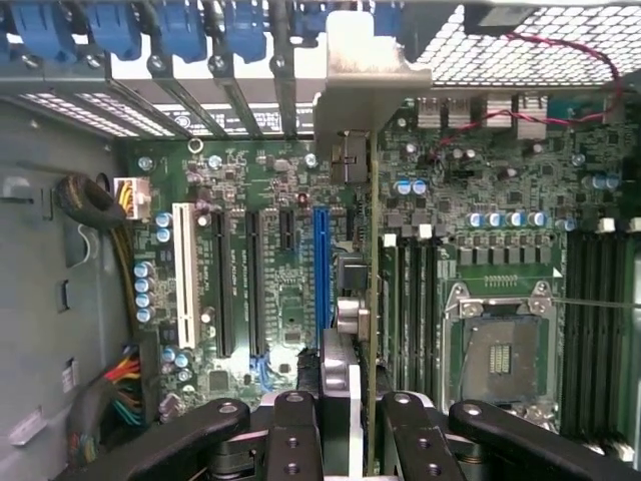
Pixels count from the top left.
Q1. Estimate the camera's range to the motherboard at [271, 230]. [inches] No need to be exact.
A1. 10 in

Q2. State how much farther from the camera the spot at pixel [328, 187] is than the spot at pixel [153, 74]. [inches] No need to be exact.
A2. 4 in

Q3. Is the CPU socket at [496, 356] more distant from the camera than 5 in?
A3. yep

